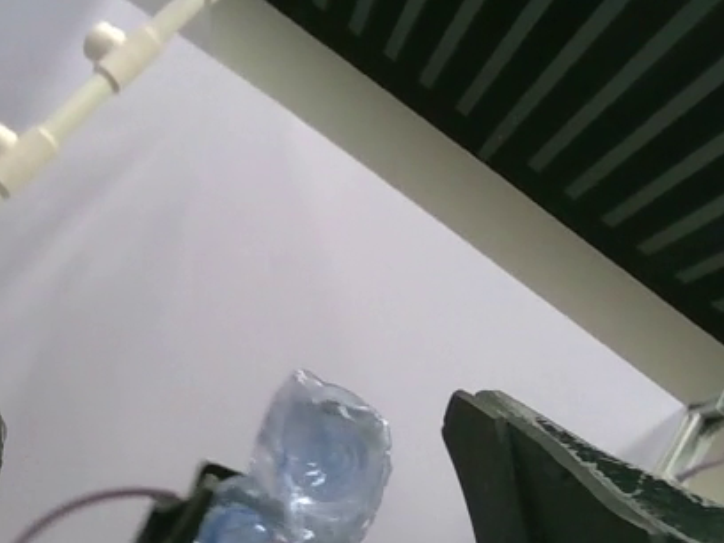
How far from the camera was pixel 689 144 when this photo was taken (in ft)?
7.391

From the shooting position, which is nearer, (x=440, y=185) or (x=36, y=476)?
(x=36, y=476)

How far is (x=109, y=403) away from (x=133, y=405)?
0.028 metres

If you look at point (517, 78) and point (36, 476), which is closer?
point (36, 476)

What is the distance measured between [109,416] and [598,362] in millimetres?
579

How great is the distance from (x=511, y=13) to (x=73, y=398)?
1.818 meters

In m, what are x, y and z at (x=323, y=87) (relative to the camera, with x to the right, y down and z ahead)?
(-0.143, -0.657, 2.742)

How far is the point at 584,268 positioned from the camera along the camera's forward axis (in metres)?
2.736

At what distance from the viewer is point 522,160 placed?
2675mm

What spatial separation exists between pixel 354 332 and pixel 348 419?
0.659 meters

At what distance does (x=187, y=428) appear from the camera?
2.723 feet

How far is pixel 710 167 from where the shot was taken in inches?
89.34

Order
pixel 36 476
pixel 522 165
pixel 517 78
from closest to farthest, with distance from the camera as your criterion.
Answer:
pixel 36 476 < pixel 517 78 < pixel 522 165

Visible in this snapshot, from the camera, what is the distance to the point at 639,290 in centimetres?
275.4

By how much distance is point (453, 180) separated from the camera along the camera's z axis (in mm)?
2737

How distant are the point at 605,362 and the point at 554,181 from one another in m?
1.801

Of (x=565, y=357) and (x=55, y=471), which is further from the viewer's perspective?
(x=565, y=357)

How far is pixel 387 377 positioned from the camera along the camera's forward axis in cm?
89.2

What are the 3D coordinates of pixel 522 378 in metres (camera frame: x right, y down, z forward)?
(0.187, 0.127, 0.924)

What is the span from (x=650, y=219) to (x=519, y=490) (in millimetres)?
2610

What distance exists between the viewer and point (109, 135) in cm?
92.7

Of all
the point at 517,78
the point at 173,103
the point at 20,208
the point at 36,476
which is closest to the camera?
the point at 36,476

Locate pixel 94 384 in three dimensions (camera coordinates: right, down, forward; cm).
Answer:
(-30.0, 12.6, 82.7)
